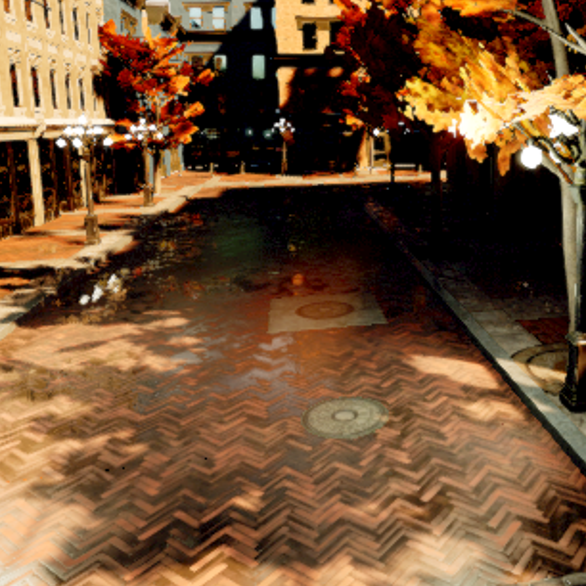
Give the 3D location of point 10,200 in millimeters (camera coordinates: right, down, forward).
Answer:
(-8794, -3152, 21387)

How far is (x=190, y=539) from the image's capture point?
592 centimetres

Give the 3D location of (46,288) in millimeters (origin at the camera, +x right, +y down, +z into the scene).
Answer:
(-5081, -233, 14424)

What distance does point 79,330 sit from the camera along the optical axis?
11.9 metres

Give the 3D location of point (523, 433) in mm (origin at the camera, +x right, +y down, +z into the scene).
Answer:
(2633, 1580, 6885)

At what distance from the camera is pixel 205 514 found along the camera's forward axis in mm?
6230

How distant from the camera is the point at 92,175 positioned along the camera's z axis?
29.5 metres

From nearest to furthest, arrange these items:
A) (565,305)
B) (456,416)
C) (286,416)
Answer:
(456,416), (286,416), (565,305)

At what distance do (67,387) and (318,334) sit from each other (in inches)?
146

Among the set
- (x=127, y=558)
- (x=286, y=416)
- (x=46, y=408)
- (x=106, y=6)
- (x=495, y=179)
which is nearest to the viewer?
(x=127, y=558)

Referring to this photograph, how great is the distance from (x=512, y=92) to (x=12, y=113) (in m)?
19.1

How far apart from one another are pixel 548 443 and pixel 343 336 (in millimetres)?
4368

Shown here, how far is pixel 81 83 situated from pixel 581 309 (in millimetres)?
26507

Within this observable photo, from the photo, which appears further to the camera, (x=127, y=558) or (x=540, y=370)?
(x=540, y=370)

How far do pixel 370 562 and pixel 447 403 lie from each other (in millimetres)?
2893

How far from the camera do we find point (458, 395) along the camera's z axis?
7.95 m

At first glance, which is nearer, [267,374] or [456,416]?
[456,416]

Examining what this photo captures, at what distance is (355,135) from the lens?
4132 centimetres

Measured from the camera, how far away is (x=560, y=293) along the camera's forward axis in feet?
37.2

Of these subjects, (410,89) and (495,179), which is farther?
(495,179)

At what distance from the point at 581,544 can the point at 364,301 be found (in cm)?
740

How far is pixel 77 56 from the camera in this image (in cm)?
2712

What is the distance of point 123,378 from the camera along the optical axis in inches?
376
